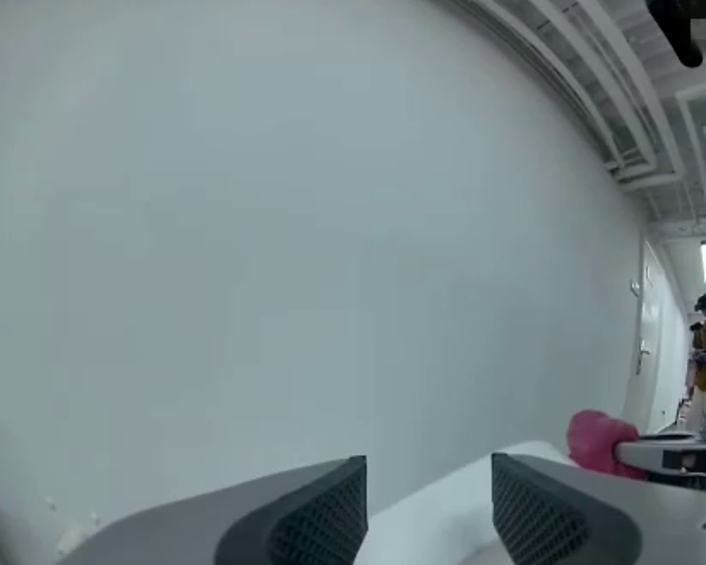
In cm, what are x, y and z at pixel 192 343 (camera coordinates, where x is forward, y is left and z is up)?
(53.0, 34.5, -11.4)

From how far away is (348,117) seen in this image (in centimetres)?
71.1

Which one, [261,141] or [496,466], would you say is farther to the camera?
[261,141]

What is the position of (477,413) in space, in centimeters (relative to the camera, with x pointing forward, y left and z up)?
(68.5, -38.5, -41.7)

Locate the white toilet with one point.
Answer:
[442,524]

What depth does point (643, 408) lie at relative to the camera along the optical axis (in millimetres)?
1207

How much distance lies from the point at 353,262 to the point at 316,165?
10.47 inches

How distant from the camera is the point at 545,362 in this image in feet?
2.663

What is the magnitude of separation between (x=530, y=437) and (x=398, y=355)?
71.4cm

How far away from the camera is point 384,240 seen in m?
0.684

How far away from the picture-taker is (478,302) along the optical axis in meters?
0.746

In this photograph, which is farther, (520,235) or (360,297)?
(520,235)

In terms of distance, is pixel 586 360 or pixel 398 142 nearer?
pixel 398 142

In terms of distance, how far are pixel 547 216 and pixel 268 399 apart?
4.042 ft

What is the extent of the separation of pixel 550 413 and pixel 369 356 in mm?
885

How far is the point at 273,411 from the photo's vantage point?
0.545 m

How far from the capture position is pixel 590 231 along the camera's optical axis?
3.460 ft

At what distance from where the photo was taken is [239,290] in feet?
1.885
